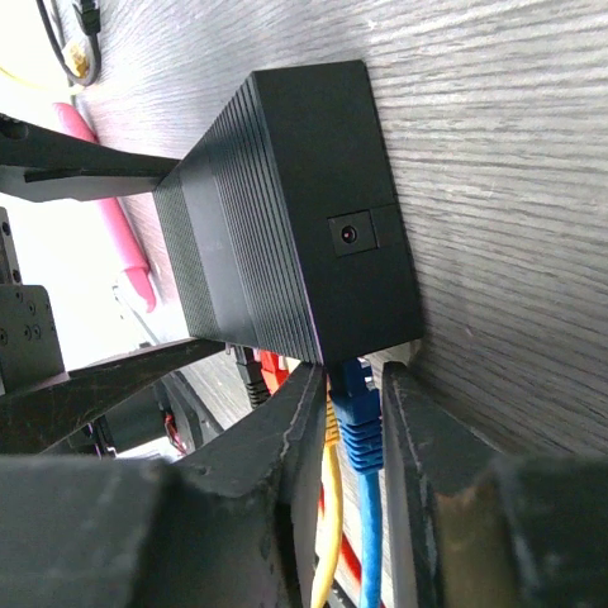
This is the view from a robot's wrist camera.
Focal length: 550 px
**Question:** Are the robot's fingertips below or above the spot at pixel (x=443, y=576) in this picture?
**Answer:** In the picture, the robot's fingertips are above the spot at pixel (x=443, y=576).

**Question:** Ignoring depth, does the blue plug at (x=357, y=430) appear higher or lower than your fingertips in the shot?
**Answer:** In the shot, the blue plug at (x=357, y=430) appears lower than the fingertips.

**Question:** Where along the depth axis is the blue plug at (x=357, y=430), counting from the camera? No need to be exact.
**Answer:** It's roughly 14 cm from the lens.

